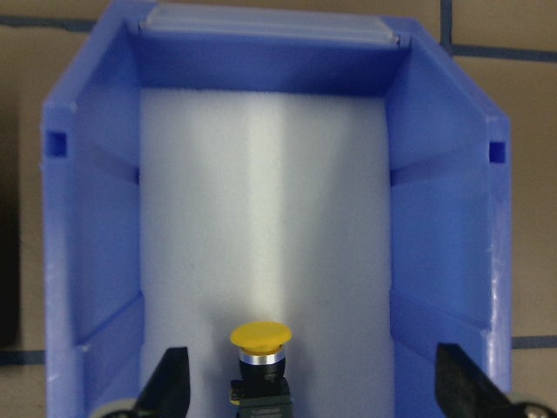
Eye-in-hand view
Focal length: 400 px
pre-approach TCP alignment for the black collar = 0.024 m left, 0.049 m down
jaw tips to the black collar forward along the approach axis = 0.086 m
